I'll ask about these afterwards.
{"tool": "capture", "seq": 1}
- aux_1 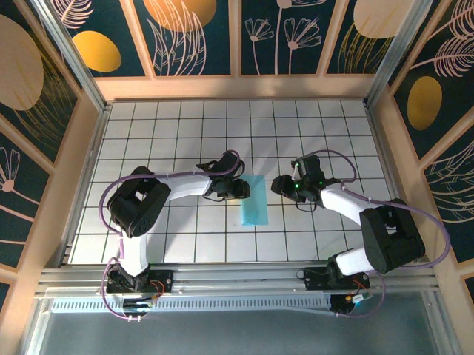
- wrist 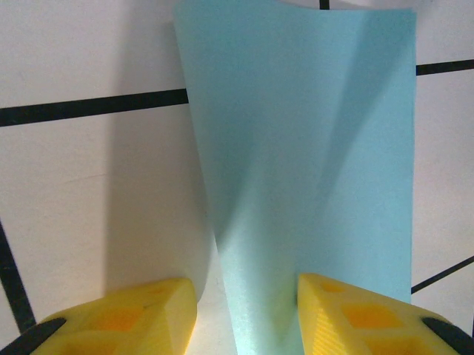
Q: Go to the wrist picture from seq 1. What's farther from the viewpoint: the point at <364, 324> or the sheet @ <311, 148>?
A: the sheet @ <311, 148>
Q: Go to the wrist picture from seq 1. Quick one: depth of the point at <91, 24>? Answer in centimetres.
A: 6.7 centimeters
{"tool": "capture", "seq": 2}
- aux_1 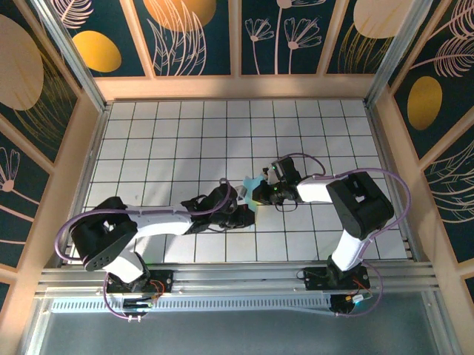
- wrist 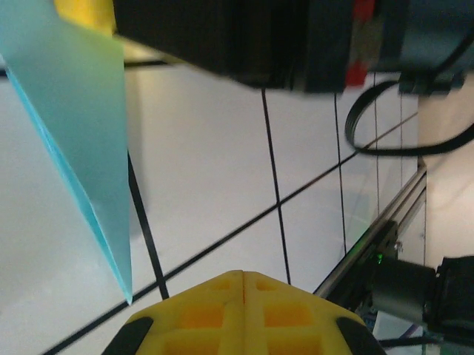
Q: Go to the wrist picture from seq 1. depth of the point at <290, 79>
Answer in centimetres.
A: 9.0 centimeters
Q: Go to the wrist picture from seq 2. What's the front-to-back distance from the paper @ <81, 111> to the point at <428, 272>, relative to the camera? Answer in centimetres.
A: 18.8 centimeters
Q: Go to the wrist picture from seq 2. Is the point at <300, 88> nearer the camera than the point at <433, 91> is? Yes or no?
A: yes
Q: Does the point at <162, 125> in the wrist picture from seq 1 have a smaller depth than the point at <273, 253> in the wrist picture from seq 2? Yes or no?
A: yes
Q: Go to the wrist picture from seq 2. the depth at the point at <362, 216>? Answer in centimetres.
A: 33.4 centimeters
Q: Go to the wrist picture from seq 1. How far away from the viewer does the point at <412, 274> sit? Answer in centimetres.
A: 13.6 centimeters
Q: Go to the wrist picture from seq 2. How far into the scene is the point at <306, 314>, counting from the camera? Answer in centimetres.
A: 6.8 centimeters
